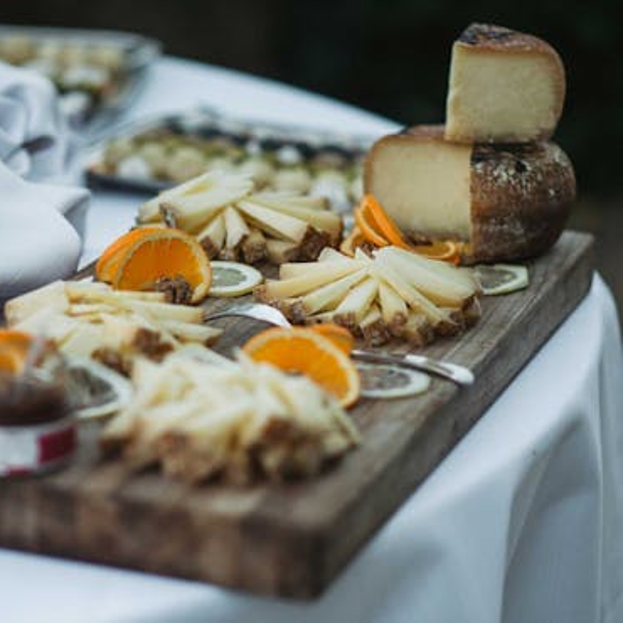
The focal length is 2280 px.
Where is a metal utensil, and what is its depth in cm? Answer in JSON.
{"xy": [356, 354], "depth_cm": 159.3}
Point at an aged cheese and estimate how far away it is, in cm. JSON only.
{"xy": [473, 192], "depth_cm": 183.0}
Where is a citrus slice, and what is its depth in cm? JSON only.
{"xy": [308, 359], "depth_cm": 152.5}
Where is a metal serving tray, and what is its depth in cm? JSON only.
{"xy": [219, 133], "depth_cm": 231.3}
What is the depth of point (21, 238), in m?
1.751
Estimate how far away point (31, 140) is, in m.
2.009
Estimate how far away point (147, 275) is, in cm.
173.0
